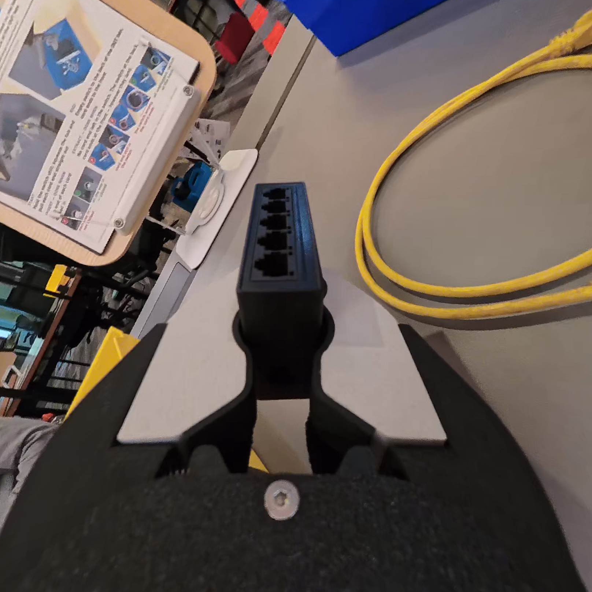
[request] Please compare the surface at 311,320 and the instruction board located at 61,95 and say which is nearer to the camera. Answer in a sentence.
[reply] Of the instruction board located at 61,95 and the surface at 311,320, the one nearer the lens is the surface at 311,320.
[request] Work out how far the surface at 572,17 is from the camera's viewpoint. In metres, please. Round it. Answer in a sentence.
[reply] The distance between the lens and the surface at 572,17 is 0.19 m.
[request] Which is further off, the surface at 100,28 or the surface at 411,200? Answer in a sentence.
[reply] Comparing the surface at 100,28 with the surface at 411,200, the object at greater depth is the surface at 100,28.
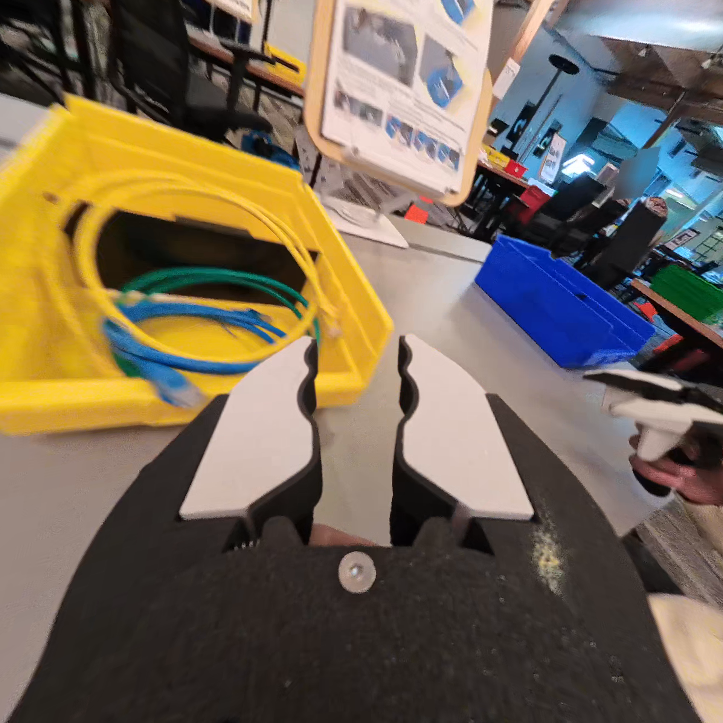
[request] Please compare the blue bin located at 555,305 and the surface at 26,306 and say which is nearer to the camera. Answer in a sentence.
[reply] Of the surface at 26,306 and the blue bin located at 555,305, the one nearer the lens is the surface at 26,306.
[request] Work out how far the yellow bin located at 47,281 is from the camera's viewpoint. In metres, please. Round it. Answer in a sentence.
[reply] The distance between the lens and the yellow bin located at 47,281 is 0.19 m.
[request] Which is further off, the surface at 694,366 or the printed instruction sheet located at 399,90? Answer in a sentence.
[reply] Comparing the surface at 694,366 with the printed instruction sheet located at 399,90, the object at greater depth is the surface at 694,366.
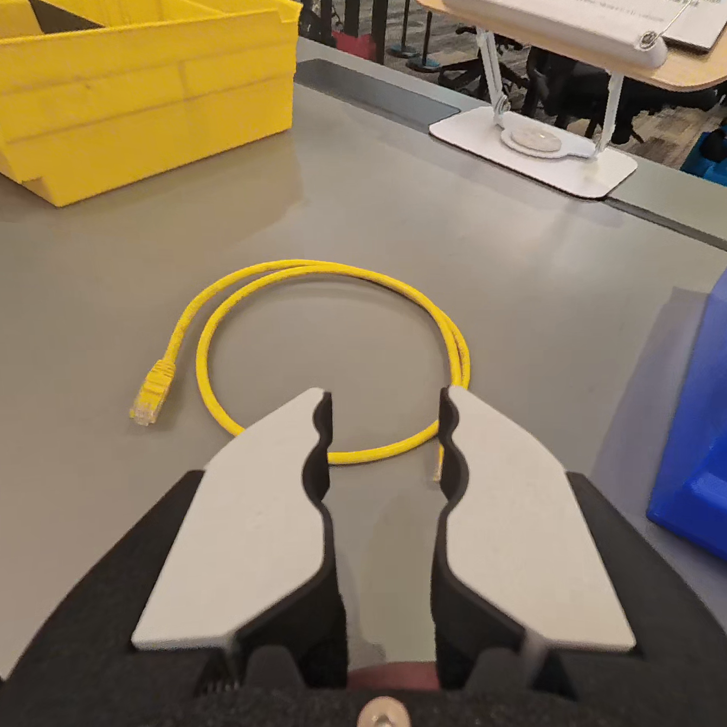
[request] Please compare the white stand located at 533,152 and the grey tabletop located at 38,298 and say which is nearer to the camera. Answer in a sentence.
[reply] Of the grey tabletop located at 38,298 and the white stand located at 533,152, the one nearer the lens is the grey tabletop.
[request] Work out how far the surface at 360,645 is from the camera's viewpoint. In metres, please. Round it. Answer in a sentence.
[reply] The distance between the lens and the surface at 360,645 is 0.16 m.
[request] Which is further off, the surface at 90,460 or the surface at 555,96? Answer in a sentence.
[reply] Comparing the surface at 90,460 with the surface at 555,96, the object at greater depth is the surface at 555,96.
